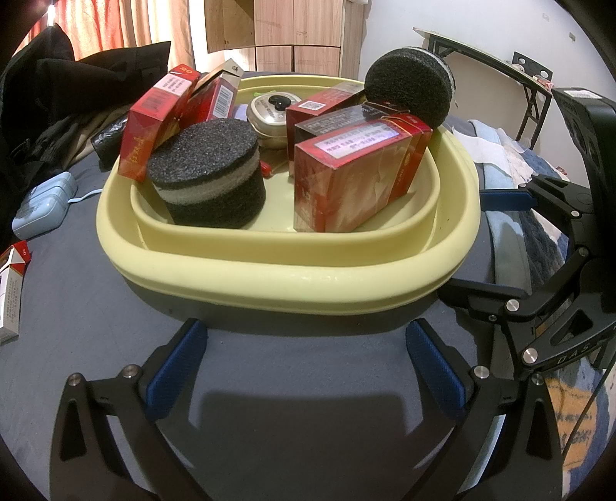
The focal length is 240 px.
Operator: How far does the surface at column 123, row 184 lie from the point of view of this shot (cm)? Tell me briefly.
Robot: 11.8 cm, roughly.
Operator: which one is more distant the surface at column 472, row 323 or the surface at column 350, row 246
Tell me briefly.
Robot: The surface at column 472, row 323 sits farther back.
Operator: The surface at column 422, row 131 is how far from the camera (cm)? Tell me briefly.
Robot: About 11.7 cm.
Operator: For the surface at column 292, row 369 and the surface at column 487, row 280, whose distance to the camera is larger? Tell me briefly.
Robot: The more distant is the surface at column 487, row 280.
